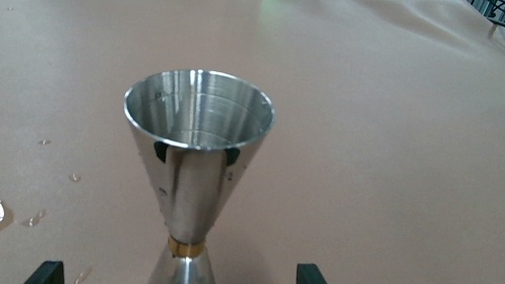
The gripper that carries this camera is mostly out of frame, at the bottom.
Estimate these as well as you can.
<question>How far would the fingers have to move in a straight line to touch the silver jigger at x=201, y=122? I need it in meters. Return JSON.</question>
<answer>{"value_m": 0.066}</answer>
